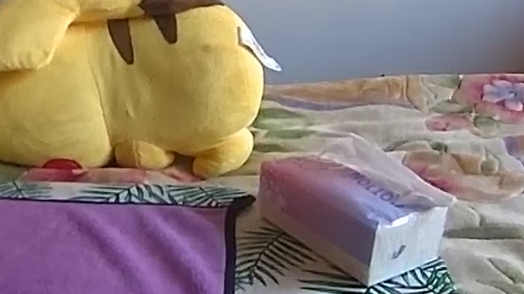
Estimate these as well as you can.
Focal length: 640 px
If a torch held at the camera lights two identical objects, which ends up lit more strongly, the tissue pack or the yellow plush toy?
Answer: The tissue pack.
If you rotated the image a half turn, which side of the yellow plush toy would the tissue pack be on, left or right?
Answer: Left.
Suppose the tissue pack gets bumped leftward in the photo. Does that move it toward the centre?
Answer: Yes.
